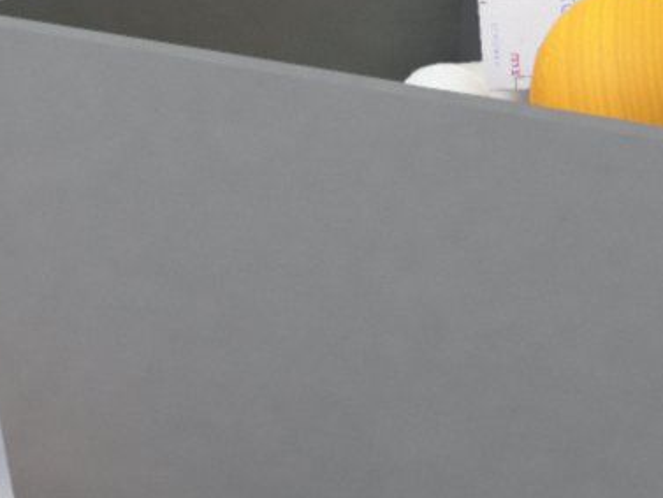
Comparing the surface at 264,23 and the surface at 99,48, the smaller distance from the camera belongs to the surface at 99,48.
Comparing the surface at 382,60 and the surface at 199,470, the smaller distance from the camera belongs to the surface at 199,470.
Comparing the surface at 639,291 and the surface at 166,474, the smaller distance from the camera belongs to the surface at 639,291.
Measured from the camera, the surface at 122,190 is 29 cm away.
